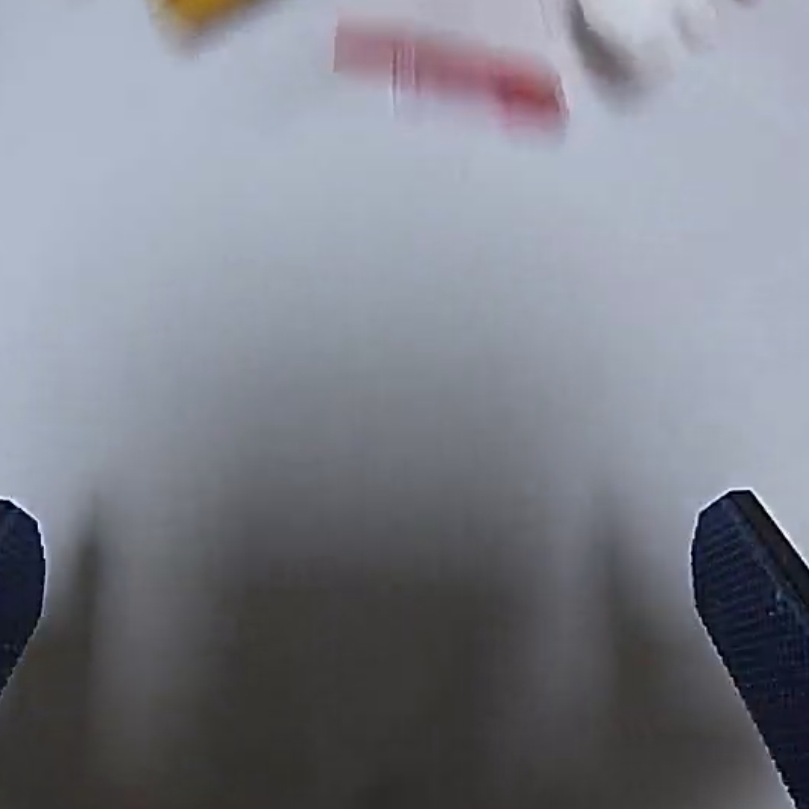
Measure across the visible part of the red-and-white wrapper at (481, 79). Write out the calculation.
True size ~ 5.4 cm
Endpoints: (335, 36), (565, 104)
Size in the image = sqrt((565 - 335)**2 + (104 - 36)**2) = 240 px
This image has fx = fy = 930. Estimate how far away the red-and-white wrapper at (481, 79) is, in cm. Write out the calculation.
Depth = focal length * true size / size in the image = 930 * 5.4 / 240 = 20.9 cm
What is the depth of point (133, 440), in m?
0.156
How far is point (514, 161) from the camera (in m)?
0.198
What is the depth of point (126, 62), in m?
0.189
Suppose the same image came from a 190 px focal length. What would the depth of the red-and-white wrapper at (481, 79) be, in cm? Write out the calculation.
Depth = focal length * true size / size in the image = 190 * 5.4 / 240 = 4.3 cm
